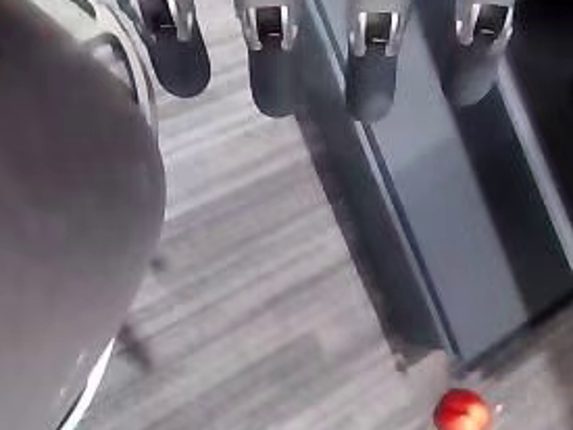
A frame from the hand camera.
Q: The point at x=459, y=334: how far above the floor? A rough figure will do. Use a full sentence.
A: Relative to the floor, the height of the point at x=459, y=334 is 140 mm.
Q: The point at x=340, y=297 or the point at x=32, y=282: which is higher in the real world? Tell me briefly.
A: The one that's higher is the point at x=32, y=282.
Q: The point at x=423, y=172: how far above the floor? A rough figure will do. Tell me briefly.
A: The point at x=423, y=172 is 136 mm above the floor.
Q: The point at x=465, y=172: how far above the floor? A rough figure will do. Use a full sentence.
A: Relative to the floor, the height of the point at x=465, y=172 is 138 mm.
